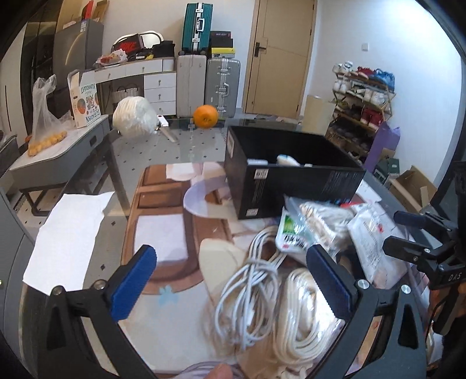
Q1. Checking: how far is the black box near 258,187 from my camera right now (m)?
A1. 0.180 m

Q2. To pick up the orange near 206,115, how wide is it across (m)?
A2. 0.063 m

